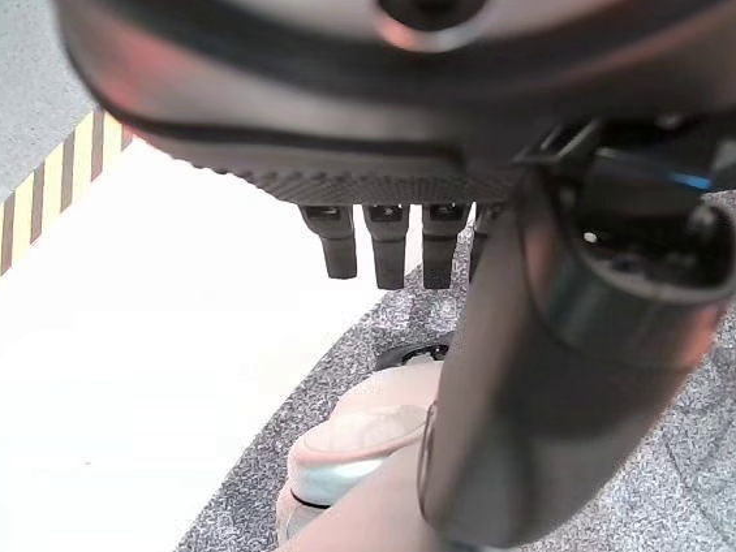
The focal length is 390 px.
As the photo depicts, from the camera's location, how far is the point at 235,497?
503 mm

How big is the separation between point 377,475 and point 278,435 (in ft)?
1.353

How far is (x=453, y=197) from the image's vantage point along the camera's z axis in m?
0.080

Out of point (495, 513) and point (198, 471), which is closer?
point (495, 513)

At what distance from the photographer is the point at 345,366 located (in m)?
0.516

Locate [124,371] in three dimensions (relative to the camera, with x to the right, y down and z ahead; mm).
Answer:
(-322, 129, 549)

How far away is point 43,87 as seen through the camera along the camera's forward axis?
0.619 metres

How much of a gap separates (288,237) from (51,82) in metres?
0.412

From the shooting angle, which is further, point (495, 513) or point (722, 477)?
point (722, 477)

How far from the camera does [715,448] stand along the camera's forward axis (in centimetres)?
44.5

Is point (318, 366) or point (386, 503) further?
point (318, 366)

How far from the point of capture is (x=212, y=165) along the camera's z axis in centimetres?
7.1

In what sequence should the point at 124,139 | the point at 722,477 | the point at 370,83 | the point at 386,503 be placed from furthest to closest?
the point at 124,139
the point at 722,477
the point at 386,503
the point at 370,83

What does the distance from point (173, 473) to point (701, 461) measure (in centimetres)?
67.2

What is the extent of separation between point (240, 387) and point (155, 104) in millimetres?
518

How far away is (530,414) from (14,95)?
2.679 feet

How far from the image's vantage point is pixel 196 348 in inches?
21.37

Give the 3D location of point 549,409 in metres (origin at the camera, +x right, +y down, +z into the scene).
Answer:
(0.031, 0.023, 0.064)

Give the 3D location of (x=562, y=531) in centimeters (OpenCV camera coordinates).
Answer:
(24.0, 31.7, 44.8)

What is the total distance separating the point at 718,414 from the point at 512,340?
0.595m

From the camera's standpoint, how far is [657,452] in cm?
45.2

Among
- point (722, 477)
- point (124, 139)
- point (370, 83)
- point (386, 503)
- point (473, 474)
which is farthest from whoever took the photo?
point (124, 139)

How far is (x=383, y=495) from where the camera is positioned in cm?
12.3
